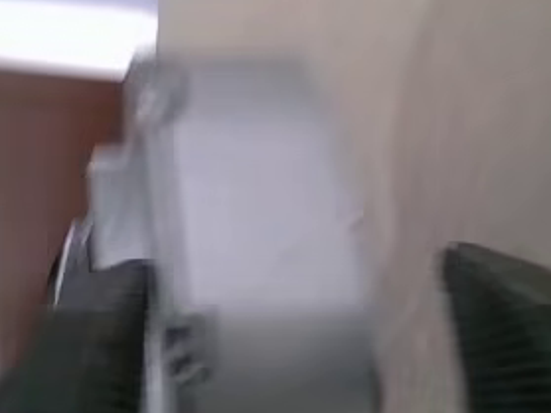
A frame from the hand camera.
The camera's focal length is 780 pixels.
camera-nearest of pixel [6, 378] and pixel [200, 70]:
pixel [6, 378]
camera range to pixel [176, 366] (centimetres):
9
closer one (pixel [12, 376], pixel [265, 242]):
pixel [12, 376]
